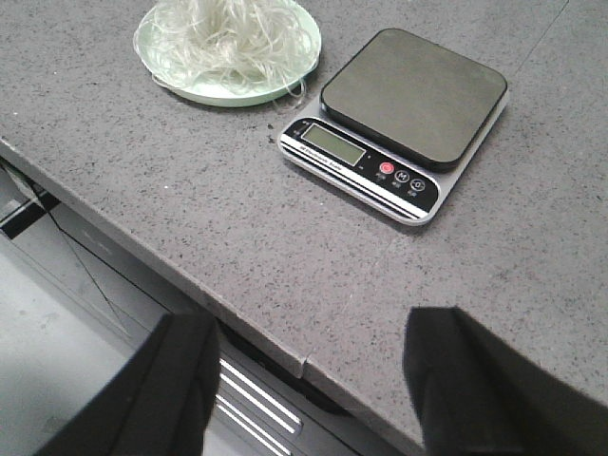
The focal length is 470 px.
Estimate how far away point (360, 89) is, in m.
0.420
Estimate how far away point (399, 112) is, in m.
0.407
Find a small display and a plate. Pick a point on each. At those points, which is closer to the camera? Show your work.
Small display: at (343, 149), depth ≈ 39.7 cm
Plate: at (203, 92), depth ≈ 44.0 cm
Compare the depths: 39.7 < 44.0
Closer: small display
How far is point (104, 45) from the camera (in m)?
0.484
